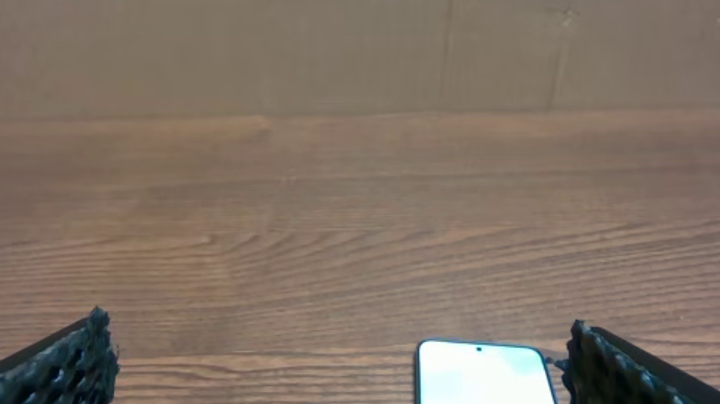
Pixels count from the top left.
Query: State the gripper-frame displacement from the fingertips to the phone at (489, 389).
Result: Right: 8.1 cm, down: 15.2 cm, forward: 11.6 cm.
